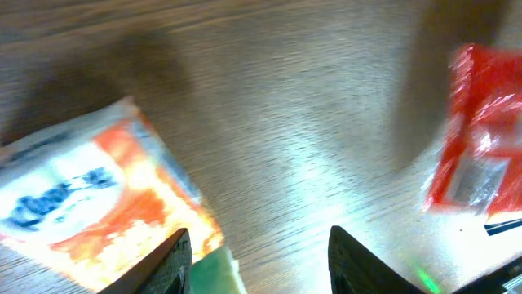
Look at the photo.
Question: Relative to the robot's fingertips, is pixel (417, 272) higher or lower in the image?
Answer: In the image, pixel (417, 272) appears lower than the robot's fingertips.

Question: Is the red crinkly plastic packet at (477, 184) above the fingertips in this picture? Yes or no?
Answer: Yes.

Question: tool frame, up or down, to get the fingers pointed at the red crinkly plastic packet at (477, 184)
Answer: To aim directly at the red crinkly plastic packet at (477, 184), the end effector must shift, in its own frame, down.

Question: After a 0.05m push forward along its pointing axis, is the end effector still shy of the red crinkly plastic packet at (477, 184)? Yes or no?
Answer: Yes.

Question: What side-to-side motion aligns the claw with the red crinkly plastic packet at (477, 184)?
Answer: Centering the tool tip on the red crinkly plastic packet at (477, 184) calls for a sideways translation of 0.143m to the right.

